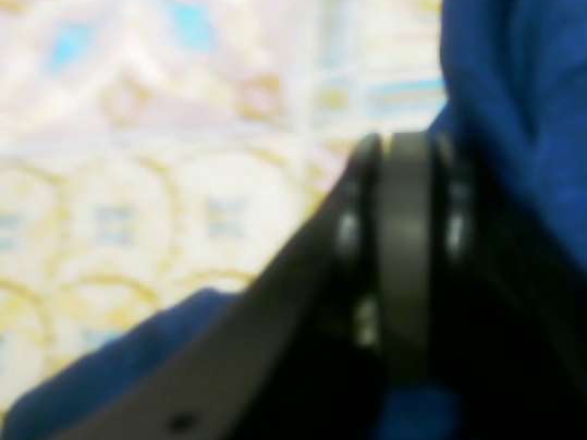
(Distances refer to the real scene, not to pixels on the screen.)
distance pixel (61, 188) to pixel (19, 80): 3.0 centimetres.
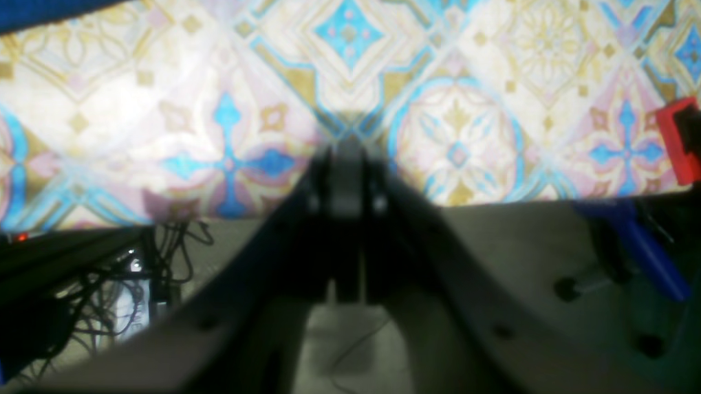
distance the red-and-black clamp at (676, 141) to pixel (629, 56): 6.6 centimetres.
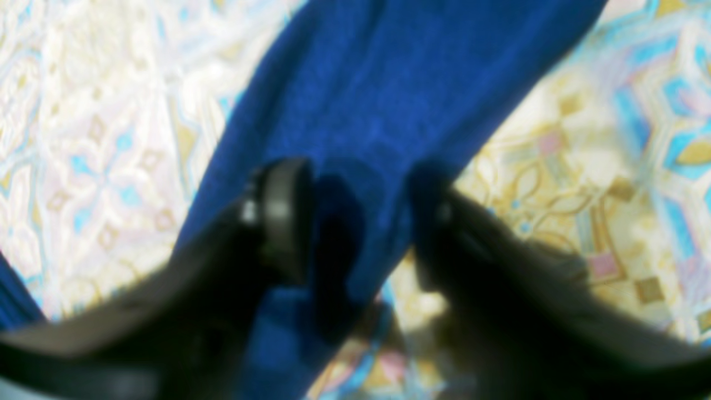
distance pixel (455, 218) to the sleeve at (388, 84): 5.9 centimetres.
